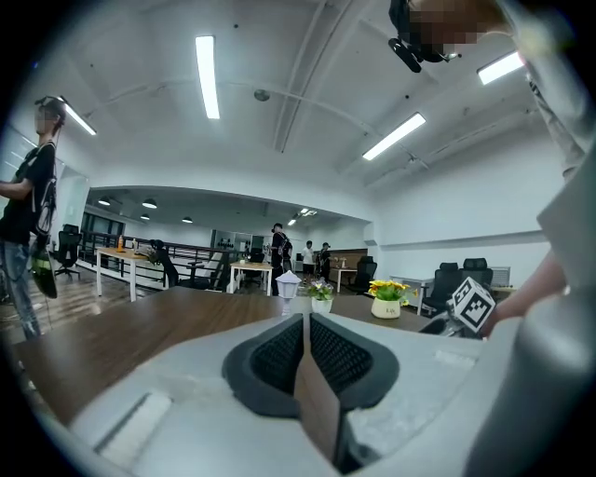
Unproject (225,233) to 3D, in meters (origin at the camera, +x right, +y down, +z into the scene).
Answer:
(-2.546, -0.271, 4.395)

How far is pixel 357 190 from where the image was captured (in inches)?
128.60

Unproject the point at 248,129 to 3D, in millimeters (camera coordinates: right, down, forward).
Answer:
(-1065, -2239, 2279)

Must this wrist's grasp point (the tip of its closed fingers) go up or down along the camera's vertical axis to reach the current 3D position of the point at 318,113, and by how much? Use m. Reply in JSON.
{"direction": "up", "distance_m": 2.181}

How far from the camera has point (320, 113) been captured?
6.020ft

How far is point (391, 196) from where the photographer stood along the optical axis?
2.950 meters

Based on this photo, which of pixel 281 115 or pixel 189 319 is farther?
pixel 281 115

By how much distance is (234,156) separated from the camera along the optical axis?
2515 millimetres

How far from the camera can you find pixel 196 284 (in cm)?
164.2

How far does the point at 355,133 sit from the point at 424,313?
3528 millimetres

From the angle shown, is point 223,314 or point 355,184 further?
point 355,184

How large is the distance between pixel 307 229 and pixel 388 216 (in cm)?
335.8

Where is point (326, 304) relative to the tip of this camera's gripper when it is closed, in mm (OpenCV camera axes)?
(94, 203, 429)

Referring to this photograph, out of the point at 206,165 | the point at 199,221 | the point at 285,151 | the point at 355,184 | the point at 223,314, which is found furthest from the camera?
the point at 199,221

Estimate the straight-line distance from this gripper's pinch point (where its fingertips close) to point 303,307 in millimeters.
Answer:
580

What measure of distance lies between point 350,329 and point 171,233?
18.562 ft

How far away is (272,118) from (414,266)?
3993 millimetres

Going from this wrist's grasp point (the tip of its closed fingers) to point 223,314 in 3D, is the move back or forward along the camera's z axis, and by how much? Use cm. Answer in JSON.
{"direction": "forward", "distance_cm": 34.0}

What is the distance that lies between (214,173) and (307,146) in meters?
2.010

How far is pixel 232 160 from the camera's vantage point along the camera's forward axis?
2506mm

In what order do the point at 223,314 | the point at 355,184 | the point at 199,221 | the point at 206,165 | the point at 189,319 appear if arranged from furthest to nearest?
1. the point at 199,221
2. the point at 355,184
3. the point at 206,165
4. the point at 223,314
5. the point at 189,319

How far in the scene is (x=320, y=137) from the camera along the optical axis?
2.368 m

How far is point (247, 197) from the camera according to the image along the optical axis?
2.653 metres

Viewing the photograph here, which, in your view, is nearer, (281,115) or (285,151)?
(281,115)

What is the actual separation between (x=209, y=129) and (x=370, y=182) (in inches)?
152.20

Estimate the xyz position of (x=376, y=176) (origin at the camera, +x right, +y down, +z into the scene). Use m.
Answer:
(1.826, -1.577, 2.991)

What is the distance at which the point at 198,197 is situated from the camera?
12.864 ft
